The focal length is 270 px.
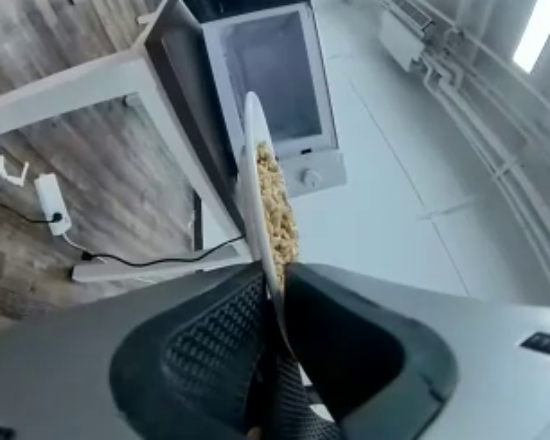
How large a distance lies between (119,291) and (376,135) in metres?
2.732

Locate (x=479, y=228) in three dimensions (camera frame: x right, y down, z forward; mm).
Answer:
(1930, 210, 2327)

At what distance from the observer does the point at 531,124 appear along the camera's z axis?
6.490 feet

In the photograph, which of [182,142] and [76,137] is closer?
[182,142]

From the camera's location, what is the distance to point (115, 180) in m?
1.363

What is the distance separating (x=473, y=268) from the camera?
7.294ft

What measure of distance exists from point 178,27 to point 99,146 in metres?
1.143

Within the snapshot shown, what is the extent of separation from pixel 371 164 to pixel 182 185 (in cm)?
186.3

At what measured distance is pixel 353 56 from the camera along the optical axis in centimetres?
332.6

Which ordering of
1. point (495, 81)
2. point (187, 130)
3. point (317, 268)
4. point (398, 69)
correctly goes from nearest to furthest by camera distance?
point (317, 268) → point (187, 130) → point (495, 81) → point (398, 69)

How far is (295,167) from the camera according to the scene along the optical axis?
0.586 metres

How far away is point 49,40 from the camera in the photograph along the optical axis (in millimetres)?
788

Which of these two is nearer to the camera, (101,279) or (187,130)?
(187,130)

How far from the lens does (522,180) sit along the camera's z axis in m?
1.860

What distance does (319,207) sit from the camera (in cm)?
257.3

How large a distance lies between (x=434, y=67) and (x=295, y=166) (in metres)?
2.983

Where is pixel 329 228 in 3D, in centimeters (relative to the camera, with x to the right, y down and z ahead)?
(49.0, 9.1, 250.0)

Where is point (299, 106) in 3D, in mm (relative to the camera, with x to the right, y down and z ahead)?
(53, -241, 548)

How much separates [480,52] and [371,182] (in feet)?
6.566

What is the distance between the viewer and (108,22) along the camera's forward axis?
1.213 metres

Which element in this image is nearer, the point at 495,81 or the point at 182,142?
the point at 182,142

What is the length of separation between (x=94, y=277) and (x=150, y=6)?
2.256 m

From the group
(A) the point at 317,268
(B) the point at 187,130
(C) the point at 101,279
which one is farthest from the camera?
(C) the point at 101,279
